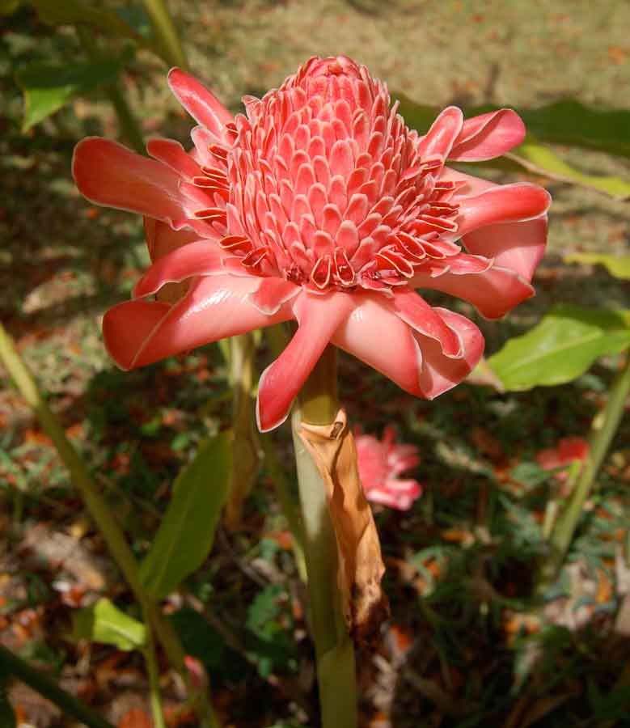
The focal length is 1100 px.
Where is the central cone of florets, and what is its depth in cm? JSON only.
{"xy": [335, 185], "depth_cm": 35.2}
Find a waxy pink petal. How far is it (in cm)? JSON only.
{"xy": [183, 321], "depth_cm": 33.8}
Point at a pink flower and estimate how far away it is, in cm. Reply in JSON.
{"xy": [319, 230], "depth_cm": 35.2}
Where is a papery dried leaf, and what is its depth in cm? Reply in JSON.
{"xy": [349, 526], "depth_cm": 36.4}
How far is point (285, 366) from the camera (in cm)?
33.1
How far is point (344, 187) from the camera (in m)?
0.35
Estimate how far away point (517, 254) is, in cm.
37.8
